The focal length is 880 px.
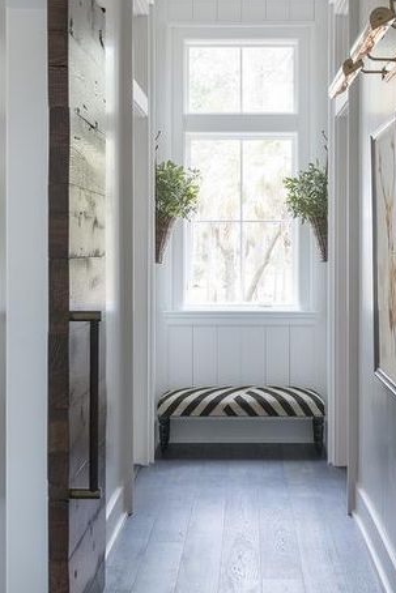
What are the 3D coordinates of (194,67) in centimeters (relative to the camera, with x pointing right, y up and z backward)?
(-3, 153, -577)

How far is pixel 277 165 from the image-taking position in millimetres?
5794

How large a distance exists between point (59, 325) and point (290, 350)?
328 cm

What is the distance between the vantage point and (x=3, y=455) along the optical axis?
2.18 metres

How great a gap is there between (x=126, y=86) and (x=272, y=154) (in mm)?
1784

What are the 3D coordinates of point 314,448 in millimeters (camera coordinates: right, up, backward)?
(744, -970, -5637)

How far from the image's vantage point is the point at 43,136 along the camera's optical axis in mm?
2765

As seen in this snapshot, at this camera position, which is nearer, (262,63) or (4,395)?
(4,395)

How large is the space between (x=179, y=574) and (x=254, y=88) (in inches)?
131

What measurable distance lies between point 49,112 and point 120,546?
2124 millimetres

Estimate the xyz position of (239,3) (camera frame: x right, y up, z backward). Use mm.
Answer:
(271, 1915, -5612)

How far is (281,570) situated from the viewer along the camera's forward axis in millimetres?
3652

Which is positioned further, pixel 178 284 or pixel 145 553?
pixel 178 284

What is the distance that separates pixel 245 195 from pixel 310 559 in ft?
8.93

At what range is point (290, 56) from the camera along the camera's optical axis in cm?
575

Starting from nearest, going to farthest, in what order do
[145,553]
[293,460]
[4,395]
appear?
[4,395] → [145,553] → [293,460]

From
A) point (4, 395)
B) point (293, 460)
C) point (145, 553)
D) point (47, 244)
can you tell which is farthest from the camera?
point (293, 460)

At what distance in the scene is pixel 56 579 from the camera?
2723mm

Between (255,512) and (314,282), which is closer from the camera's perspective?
(255,512)

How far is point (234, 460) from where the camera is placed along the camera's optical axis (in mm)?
5431

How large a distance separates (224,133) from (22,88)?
3.13 m

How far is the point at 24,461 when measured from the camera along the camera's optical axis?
282 cm

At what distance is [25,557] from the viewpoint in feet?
9.36
